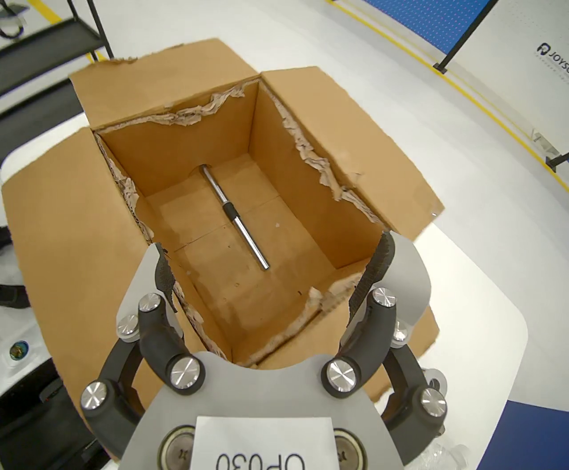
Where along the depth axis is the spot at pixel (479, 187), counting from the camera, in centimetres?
145.0 centimetres
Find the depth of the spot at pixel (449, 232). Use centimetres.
125.6 centimetres
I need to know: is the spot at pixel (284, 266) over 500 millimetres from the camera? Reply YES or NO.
NO
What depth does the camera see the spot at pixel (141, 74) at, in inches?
11.3 inches
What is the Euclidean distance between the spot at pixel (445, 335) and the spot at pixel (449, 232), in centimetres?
117.6 centimetres
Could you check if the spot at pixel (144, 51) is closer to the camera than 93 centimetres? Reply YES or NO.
NO
